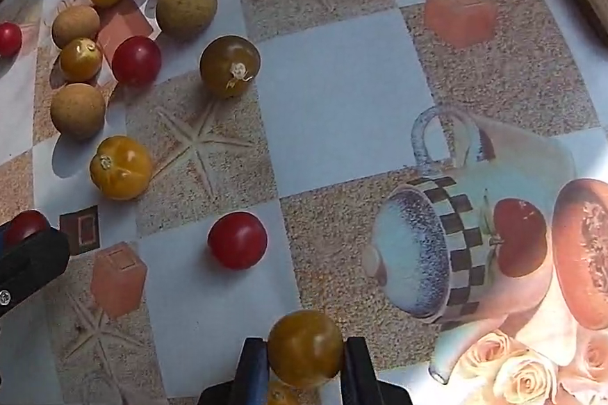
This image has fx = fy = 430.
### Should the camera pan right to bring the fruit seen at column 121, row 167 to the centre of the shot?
no

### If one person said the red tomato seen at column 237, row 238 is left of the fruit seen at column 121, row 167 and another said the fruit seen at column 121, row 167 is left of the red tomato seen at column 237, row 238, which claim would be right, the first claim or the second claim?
the second claim

